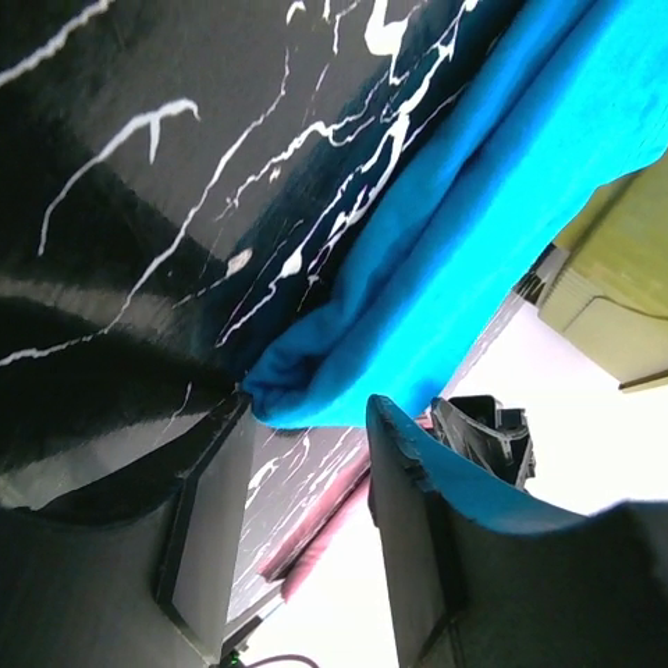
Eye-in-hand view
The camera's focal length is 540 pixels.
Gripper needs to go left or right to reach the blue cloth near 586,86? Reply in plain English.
I'm going with right.

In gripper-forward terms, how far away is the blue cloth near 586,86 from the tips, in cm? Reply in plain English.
6.4 cm.

